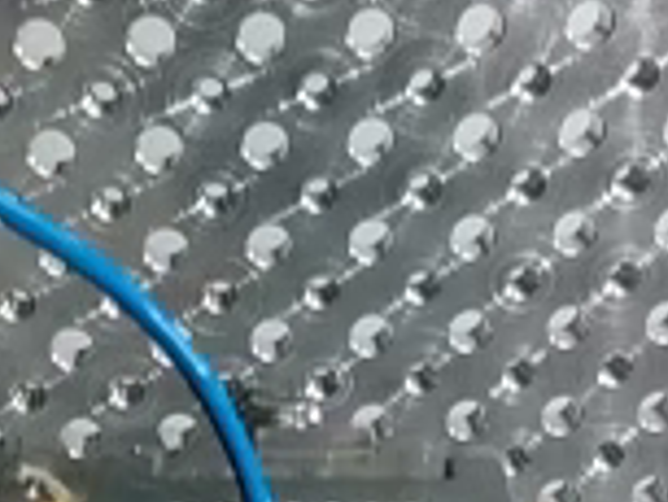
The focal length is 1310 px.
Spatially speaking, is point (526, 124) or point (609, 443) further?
point (609, 443)

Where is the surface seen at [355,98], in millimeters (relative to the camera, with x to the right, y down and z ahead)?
(4, -28, 242)

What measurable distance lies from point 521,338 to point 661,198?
0.04 meters

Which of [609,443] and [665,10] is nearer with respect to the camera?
[665,10]

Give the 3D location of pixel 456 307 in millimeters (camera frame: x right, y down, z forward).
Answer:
(24, 11, 257)

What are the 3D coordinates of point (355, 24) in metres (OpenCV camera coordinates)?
(0.004, -0.040, 0.238)

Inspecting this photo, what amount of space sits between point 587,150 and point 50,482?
0.408 feet

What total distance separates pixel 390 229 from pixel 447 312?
0.02m

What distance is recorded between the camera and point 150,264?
250 millimetres

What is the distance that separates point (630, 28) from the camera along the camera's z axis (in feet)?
0.80

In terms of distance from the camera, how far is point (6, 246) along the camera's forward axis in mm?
246

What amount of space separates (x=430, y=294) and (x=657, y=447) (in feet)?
0.19

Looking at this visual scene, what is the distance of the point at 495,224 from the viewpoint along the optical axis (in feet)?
0.83

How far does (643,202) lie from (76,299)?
0.360 ft

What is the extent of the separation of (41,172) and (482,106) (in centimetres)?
8.2

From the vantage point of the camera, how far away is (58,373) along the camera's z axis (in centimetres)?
25.5

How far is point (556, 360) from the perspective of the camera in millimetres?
263

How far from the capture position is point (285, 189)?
247 mm

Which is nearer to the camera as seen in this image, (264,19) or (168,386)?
(264,19)

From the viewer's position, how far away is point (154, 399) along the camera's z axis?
0.26 metres

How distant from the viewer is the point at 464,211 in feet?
0.82
